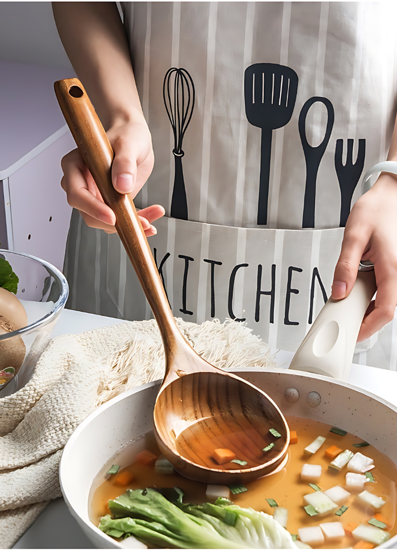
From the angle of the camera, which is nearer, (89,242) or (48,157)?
(89,242)

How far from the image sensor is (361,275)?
58 centimetres

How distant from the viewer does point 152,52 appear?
0.82 metres

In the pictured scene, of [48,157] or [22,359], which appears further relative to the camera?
[48,157]

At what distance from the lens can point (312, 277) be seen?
841 millimetres

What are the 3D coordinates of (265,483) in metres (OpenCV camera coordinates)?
(0.06, 0.18, 0.39)

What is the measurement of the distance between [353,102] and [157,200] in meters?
0.38

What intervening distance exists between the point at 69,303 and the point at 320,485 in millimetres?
809

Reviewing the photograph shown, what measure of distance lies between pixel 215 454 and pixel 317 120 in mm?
580

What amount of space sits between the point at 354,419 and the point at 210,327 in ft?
0.76

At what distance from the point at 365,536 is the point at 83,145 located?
44cm

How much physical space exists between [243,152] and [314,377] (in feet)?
1.55

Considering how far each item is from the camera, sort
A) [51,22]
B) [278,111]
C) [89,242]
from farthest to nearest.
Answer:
[51,22]
[89,242]
[278,111]

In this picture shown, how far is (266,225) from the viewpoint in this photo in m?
0.84

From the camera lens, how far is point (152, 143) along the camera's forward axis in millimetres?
850

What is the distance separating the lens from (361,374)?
0.61 m

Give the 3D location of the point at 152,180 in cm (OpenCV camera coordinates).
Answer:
(-9, -18, 86)

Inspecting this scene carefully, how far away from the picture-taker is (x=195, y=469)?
380mm

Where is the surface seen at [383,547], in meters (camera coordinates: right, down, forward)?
(0.11, 0.16, 0.27)

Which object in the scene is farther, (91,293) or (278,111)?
(91,293)

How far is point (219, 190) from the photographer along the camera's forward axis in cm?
83

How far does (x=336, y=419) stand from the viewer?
0.46 meters

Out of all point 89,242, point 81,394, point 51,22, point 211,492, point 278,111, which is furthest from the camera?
point 51,22
